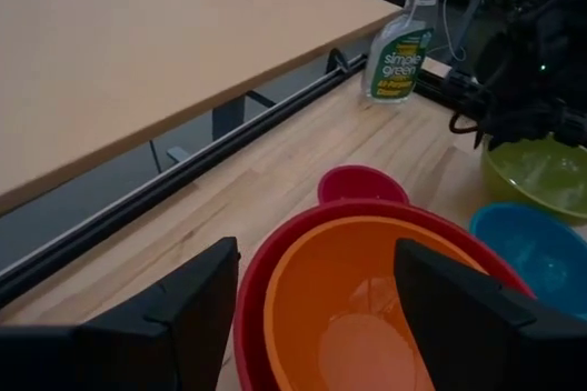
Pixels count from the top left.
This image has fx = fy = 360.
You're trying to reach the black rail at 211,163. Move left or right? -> left
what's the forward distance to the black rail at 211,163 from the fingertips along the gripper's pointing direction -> 40.9cm
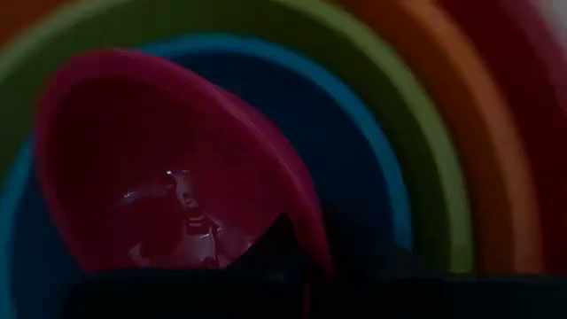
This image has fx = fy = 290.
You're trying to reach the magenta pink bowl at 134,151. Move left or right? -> left
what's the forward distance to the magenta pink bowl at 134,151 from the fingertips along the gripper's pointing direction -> 1.9cm
